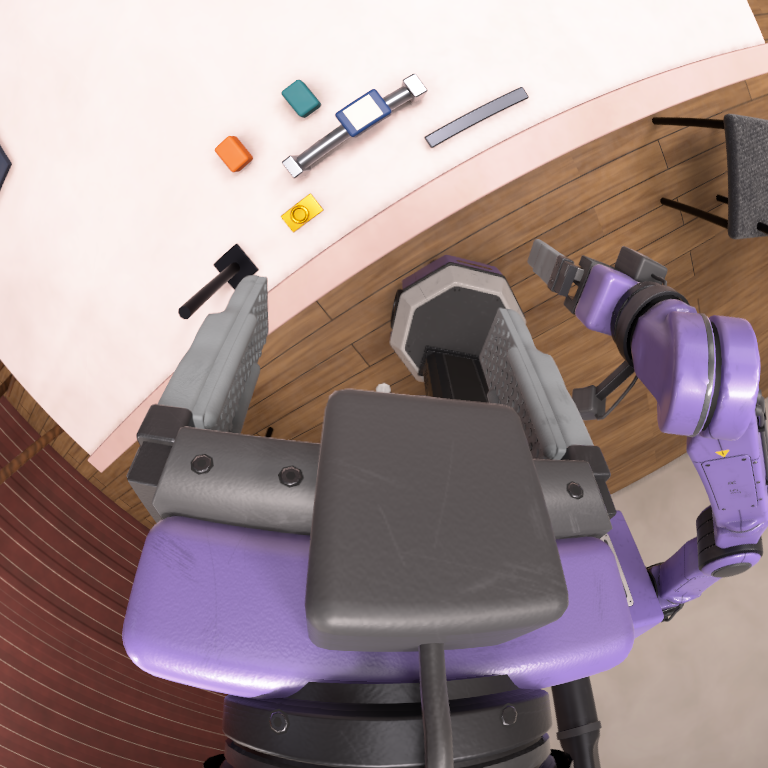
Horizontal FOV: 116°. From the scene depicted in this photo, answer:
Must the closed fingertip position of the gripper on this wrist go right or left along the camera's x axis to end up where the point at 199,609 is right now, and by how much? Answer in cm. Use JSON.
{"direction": "left", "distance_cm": 2.7}

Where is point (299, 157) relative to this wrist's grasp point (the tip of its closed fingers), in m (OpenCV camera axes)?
(-0.133, -0.333, 0.363)

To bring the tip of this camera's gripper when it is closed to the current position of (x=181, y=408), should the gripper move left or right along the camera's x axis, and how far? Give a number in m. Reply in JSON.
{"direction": "left", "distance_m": 0.049}

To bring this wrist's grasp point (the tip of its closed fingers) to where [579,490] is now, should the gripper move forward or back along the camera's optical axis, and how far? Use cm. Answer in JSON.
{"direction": "back", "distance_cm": 8.1}

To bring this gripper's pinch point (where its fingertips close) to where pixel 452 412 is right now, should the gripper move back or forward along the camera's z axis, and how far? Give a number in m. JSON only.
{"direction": "back", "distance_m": 0.100}

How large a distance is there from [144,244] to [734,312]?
2604mm

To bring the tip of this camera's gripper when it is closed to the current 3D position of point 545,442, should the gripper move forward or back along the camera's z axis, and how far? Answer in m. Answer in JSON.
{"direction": "back", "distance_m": 0.055}

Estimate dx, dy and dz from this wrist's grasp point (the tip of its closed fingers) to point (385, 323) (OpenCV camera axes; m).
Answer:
(0.007, -0.229, 1.438)

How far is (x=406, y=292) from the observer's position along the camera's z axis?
131.5cm

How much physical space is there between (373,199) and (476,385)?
775 millimetres

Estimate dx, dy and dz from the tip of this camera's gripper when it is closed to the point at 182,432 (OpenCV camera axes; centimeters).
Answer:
(-4.0, 3.8, -8.6)

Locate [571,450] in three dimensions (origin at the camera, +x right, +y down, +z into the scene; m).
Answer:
(0.053, 0.019, 0.096)

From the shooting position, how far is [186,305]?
48.9 cm

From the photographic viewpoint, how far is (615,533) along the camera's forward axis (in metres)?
0.55

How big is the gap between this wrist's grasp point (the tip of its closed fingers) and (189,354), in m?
0.08

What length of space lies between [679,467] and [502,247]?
205.2 centimetres

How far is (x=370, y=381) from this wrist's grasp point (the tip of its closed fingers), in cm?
160.9

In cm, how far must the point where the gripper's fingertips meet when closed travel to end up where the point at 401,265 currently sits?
136.7

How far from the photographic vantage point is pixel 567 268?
0.902 ft

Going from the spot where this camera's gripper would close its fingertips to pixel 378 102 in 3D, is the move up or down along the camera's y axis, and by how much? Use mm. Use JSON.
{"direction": "up", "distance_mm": 360}
